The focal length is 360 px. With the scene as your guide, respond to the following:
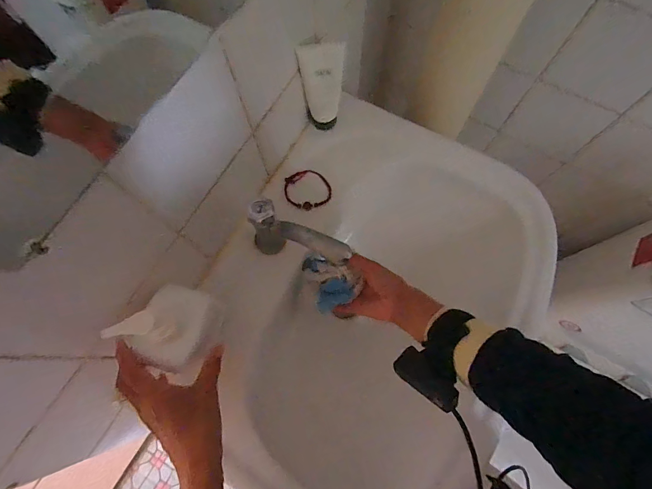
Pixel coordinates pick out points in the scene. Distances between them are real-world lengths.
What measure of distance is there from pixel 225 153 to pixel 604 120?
25.94 inches

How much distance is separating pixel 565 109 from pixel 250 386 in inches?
28.98

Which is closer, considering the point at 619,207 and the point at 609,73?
the point at 609,73

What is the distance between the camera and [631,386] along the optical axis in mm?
781

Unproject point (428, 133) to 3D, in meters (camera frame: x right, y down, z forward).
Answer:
(0.156, -0.168, 0.540)

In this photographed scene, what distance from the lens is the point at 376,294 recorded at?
1.513 feet

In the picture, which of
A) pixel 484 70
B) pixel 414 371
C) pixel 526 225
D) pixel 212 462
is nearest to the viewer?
pixel 212 462

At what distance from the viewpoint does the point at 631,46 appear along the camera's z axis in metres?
0.527

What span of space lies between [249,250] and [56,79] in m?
0.453

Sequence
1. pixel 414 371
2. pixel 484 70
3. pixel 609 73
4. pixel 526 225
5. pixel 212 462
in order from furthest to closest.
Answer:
pixel 484 70, pixel 609 73, pixel 526 225, pixel 414 371, pixel 212 462

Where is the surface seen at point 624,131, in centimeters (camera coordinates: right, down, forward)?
(51.4, -19.5, 61.2)

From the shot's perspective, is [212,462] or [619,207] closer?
[212,462]

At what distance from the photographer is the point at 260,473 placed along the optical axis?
0.428 m

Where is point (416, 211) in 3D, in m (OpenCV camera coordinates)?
(0.136, -0.049, 0.530)

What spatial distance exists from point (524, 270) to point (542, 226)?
69 mm

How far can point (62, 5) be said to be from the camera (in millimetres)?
754

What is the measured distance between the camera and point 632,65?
0.543 meters

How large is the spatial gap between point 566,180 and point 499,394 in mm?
618

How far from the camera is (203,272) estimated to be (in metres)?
0.480

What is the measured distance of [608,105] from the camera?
23.93 inches

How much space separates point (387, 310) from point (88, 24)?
89.5 centimetres

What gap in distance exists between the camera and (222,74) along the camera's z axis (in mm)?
332
